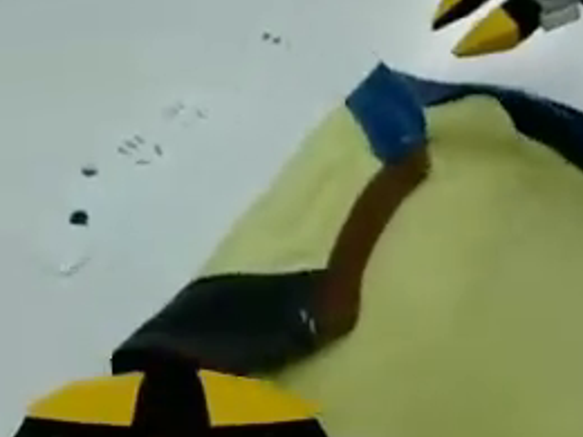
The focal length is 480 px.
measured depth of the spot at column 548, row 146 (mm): 321
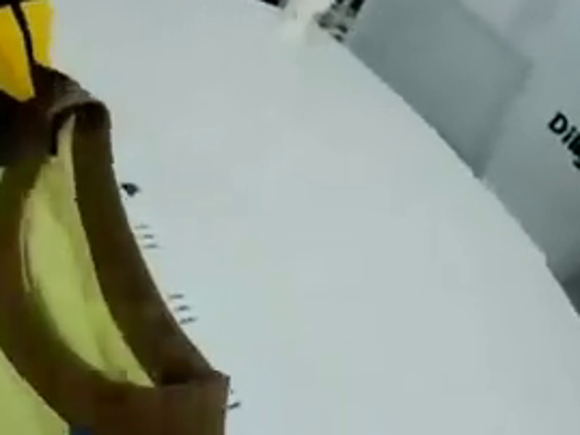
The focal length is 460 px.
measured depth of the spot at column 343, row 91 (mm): 573
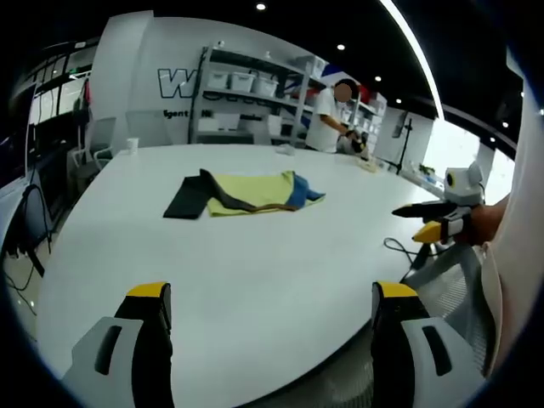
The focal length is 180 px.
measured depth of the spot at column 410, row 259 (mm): 360
